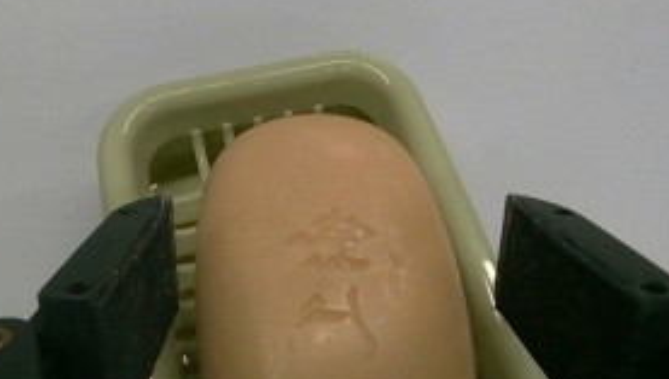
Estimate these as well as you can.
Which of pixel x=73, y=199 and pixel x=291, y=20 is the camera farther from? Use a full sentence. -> When pixel x=73, y=199 and pixel x=291, y=20 are compared by camera distance, the farther is pixel x=291, y=20.
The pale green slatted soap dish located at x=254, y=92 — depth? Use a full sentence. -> From the lens, the pale green slatted soap dish located at x=254, y=92 is about 0.139 meters away.
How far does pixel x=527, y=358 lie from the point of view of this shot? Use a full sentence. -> Seen from the camera, pixel x=527, y=358 lies at a depth of 0.114 meters.
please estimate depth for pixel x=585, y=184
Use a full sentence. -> In this image, the depth of pixel x=585, y=184 is roughly 0.172 meters.
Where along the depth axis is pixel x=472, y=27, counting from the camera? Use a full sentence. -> Looking through the camera, pixel x=472, y=27 is about 0.196 meters away.
